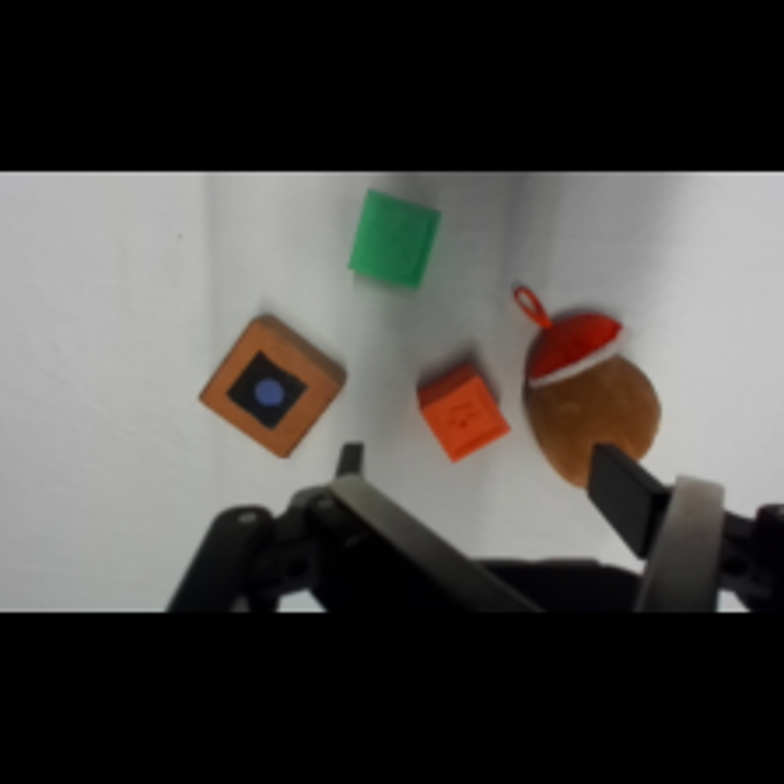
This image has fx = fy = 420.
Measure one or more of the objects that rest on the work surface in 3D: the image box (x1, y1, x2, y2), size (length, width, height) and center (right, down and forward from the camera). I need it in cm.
- orange cube: [420, 364, 511, 462]; [6.4, 5.7, 4.9]; [5.9, 1.4, 37.2] cm

